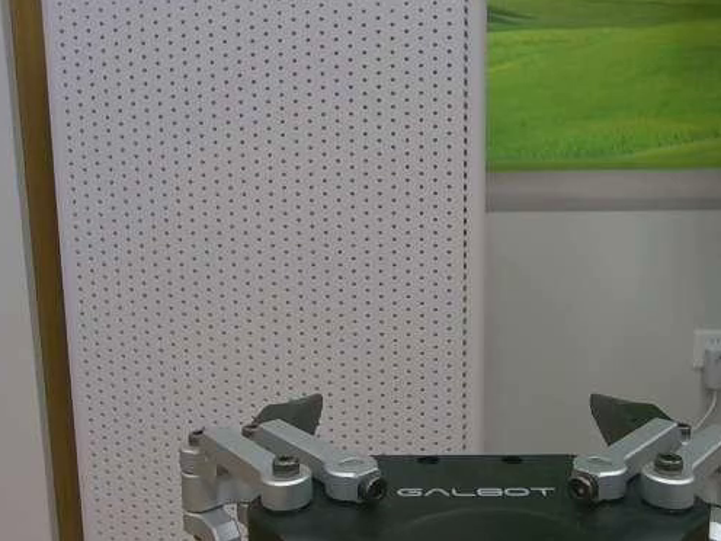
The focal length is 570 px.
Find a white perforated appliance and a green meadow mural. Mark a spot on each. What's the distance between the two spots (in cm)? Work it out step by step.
White perforated appliance: pixel (266, 80), depth: about 69.9 cm
Green meadow mural: pixel (640, 34), depth: about 116.2 cm
Difference in the image plane: about 68.1 cm
Depth difference = 116.2 - 69.9 = 46.3 cm
Straight-line distance = sqrt(difference in the image plane^2 + depth difference^2) = sqrt(68.1^2 + 46.3^2) = 82.3 cm
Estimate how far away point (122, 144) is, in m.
0.72
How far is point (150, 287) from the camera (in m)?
0.74
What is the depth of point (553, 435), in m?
1.28
